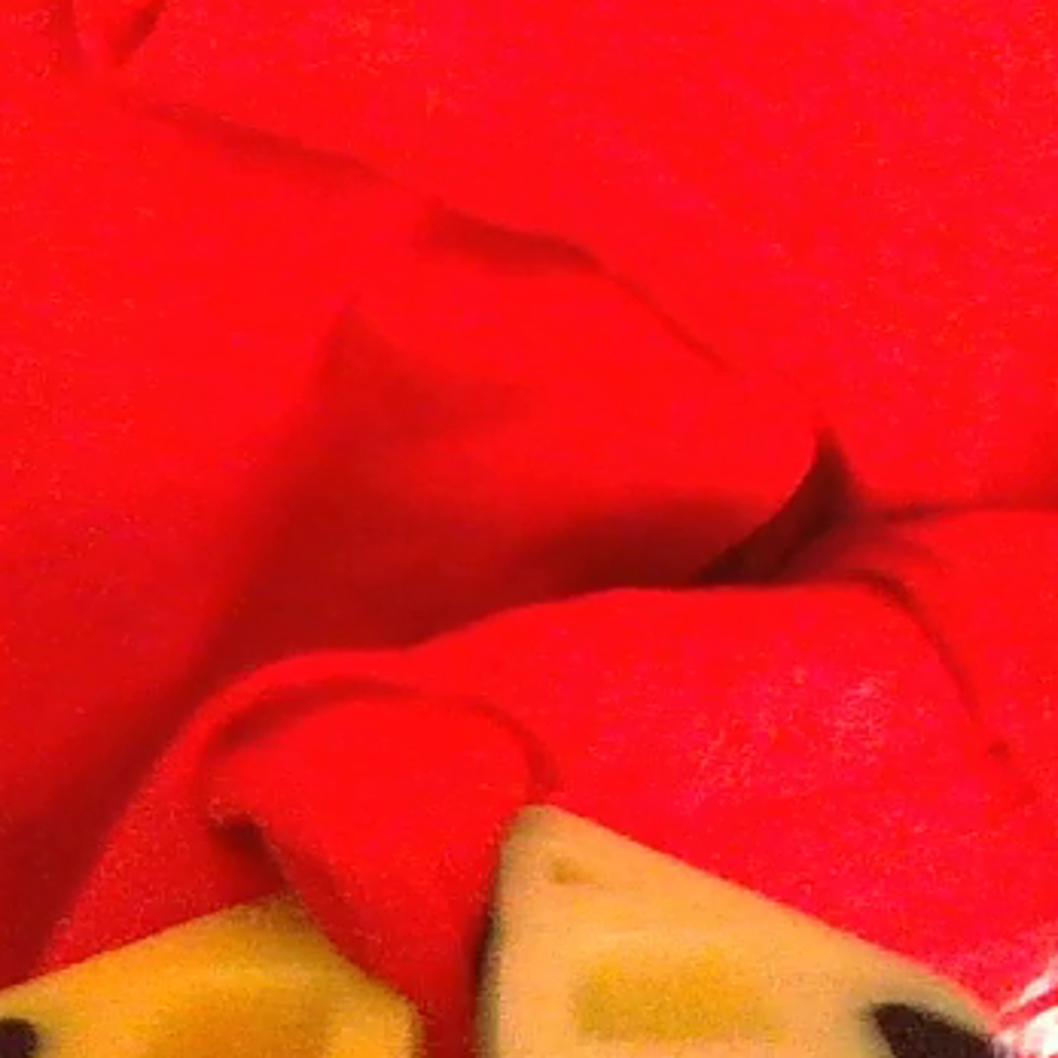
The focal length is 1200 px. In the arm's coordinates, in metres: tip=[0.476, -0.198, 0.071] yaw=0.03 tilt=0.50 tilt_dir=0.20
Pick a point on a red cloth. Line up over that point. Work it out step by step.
Red cloth: at (556, 123)
Where the gripper would land: (280, 651)
Error right in the picture ~ 0.034 m
Error up in the picture ~ 0.051 m
Picture right, in the arm's axes = (cos(yaw), sin(yaw)) = (cos(0.03), sin(0.03)) = (1.000, 0.030)
Picture up, in the arm's axes = (-sin(yaw), cos(yaw)) = (-0.030, 1.000)
Move = error right * picture right + error up * picture up = 0.034 * (1.000, 0.030) + 0.051 * (-0.030, 1.000) = (0.032, 0.052) m
Target = tip + move = (0.476, -0.198) + (0.032, 0.052) = (0.508, -0.146) m
Length of the move = sqrt(0.032**2 + 0.052**2) = 0.061 m
Lined up already (within 0.02 m)? 0.061 >= 0.02, so no
